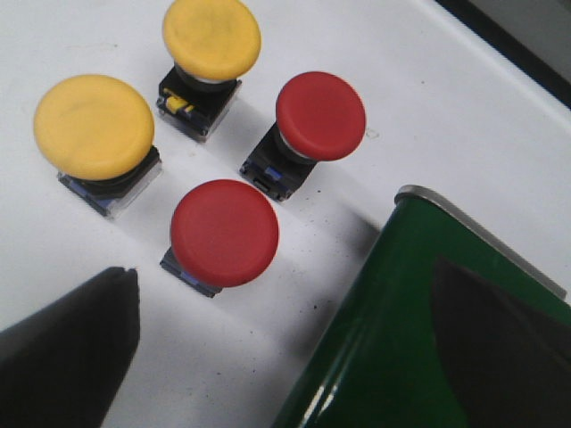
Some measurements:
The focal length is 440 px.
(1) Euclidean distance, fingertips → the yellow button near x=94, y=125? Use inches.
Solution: 3.7
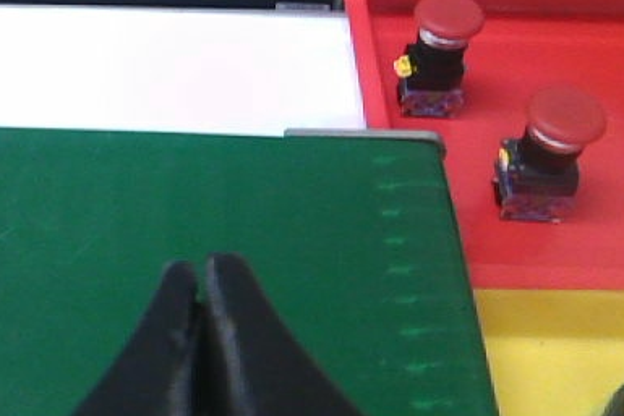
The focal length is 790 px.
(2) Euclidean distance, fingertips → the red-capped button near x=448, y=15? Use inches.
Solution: 14.3
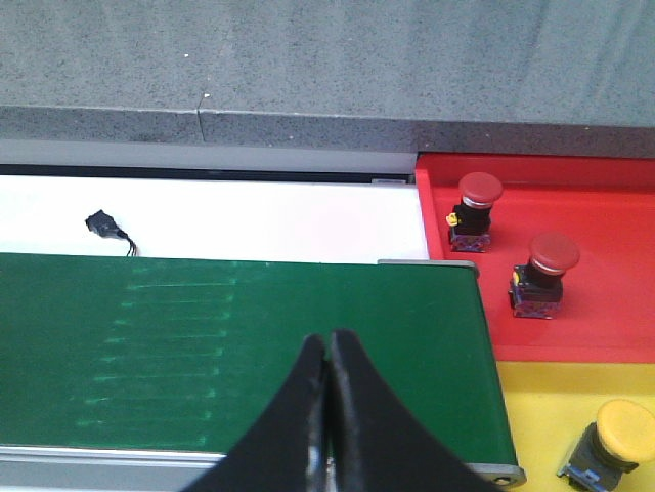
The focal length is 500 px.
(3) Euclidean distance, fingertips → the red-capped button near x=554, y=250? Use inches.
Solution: 12.9
